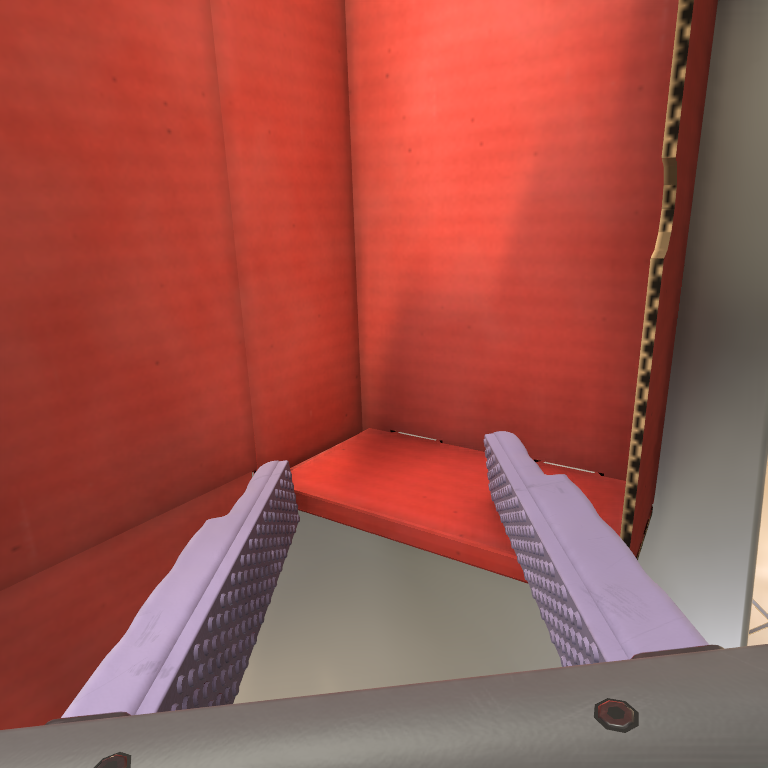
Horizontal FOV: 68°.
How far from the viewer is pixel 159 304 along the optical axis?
0.596 ft

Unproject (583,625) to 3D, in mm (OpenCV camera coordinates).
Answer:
(34, 42, 97)

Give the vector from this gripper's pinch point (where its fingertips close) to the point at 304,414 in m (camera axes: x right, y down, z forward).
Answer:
(-0.037, -0.021, 0.039)

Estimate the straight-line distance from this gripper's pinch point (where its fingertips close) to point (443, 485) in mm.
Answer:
24

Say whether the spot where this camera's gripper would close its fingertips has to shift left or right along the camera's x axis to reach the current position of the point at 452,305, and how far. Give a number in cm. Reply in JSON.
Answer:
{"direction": "right", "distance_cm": 2.6}

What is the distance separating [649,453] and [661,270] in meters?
0.059

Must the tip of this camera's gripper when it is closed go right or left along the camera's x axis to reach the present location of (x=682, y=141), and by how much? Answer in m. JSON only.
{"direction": "right", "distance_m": 0.067}

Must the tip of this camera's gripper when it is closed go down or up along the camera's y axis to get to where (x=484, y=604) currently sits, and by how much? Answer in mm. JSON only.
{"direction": "down", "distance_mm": 73}

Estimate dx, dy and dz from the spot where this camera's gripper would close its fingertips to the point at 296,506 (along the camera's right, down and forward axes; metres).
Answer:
(-0.034, 0.010, -0.002)

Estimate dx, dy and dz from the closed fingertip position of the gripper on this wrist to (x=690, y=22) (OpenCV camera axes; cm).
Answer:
(6.2, -10.9, -8.8)

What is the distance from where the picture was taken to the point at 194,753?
0.217 feet

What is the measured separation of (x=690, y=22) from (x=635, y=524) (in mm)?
121

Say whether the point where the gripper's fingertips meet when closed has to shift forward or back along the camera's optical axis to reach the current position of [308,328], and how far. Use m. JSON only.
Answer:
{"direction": "forward", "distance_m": 0.033}

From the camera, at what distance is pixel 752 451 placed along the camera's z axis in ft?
0.637

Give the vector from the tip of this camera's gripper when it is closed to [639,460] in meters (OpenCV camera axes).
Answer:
(0.064, -0.014, -0.059)

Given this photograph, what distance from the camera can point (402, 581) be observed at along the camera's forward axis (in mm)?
297

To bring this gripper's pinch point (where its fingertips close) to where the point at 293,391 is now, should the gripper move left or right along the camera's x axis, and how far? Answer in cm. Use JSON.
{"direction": "left", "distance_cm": 4.0}

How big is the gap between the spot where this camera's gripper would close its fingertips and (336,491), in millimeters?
24

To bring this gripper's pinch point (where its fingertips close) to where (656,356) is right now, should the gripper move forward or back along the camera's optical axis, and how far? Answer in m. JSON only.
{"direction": "back", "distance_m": 0.060}
